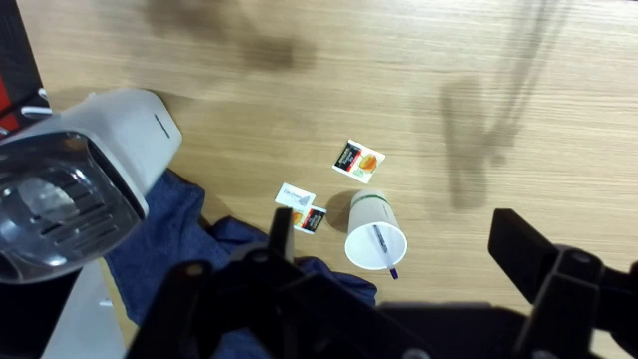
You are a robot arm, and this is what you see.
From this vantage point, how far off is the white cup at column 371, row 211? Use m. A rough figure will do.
0.53 meters.
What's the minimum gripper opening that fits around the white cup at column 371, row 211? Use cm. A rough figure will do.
8 centimeters.
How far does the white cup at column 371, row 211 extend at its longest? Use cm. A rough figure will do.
12 centimeters.
